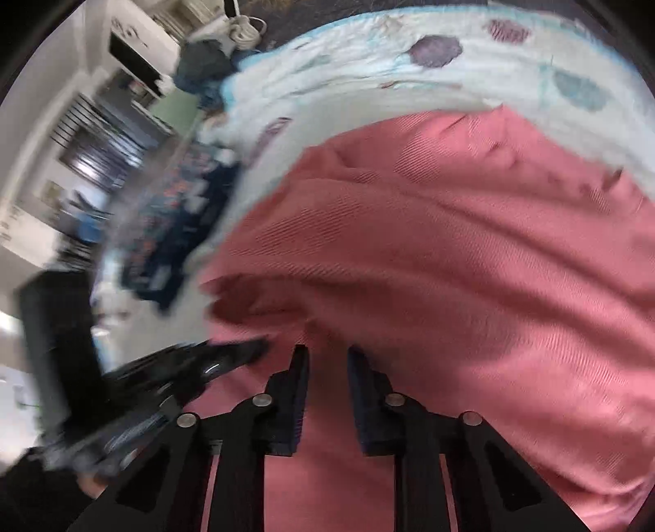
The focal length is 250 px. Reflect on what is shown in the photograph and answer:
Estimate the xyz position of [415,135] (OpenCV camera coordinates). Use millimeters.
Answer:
(59, -104, 144)

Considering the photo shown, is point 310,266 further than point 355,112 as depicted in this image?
No

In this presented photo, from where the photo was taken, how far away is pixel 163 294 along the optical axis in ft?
1.033

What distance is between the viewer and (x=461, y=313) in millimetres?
91

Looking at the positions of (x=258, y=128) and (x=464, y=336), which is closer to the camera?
(x=464, y=336)

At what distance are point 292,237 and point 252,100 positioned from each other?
22.55 inches

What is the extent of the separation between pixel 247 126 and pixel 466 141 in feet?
1.471

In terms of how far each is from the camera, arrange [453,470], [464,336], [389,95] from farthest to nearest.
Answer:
1. [389,95]
2. [464,336]
3. [453,470]

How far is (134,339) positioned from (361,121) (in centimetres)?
56.5

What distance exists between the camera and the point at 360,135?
6.51 inches

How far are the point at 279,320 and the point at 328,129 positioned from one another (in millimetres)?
227

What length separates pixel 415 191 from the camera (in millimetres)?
118

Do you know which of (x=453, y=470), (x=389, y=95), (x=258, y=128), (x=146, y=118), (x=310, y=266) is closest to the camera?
(x=453, y=470)

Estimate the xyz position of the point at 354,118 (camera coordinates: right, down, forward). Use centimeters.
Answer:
(2.7, -18.3, 23.0)

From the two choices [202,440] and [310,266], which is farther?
[310,266]

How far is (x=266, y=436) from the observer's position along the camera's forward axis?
0.065m

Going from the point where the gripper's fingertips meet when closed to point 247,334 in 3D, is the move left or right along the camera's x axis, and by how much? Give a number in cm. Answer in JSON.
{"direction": "left", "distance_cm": 4.5}

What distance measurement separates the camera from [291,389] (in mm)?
87

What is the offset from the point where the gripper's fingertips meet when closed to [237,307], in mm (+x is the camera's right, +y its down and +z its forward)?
(-53, -25, 5)

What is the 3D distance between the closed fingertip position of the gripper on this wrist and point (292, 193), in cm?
9.5

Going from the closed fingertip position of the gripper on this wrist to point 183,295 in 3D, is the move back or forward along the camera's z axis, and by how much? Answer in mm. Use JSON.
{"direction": "forward", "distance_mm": 197}

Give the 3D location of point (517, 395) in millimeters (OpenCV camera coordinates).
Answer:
(84, 49, 82)

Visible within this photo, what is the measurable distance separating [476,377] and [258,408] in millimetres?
87

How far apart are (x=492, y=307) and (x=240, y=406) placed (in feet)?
0.333

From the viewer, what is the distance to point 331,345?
0.119m

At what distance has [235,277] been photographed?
0.133 meters

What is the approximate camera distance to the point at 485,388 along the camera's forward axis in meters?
0.087
